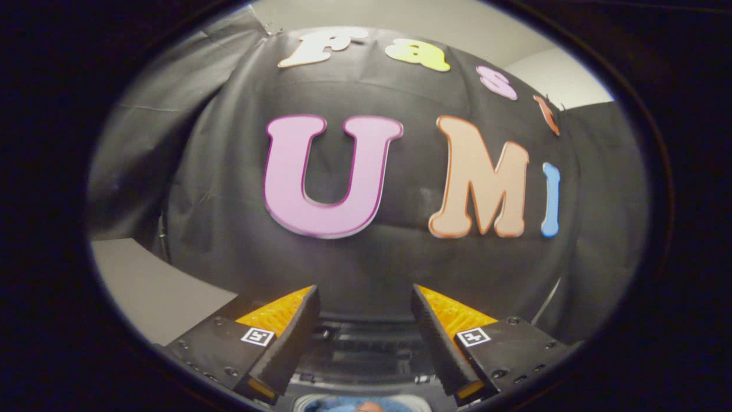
Estimate how far from the lens the dark ribbed housing located at (368, 346) is. Answer in m. Format: JSON -> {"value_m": 0.184}
Nearer to camera: the point at (361, 213), or the point at (380, 343)? Format: JSON -> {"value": "point at (380, 343)"}
Give the depth of the point at (448, 112) relative to the camera. Answer in m. Format: JSON -> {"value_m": 0.397}
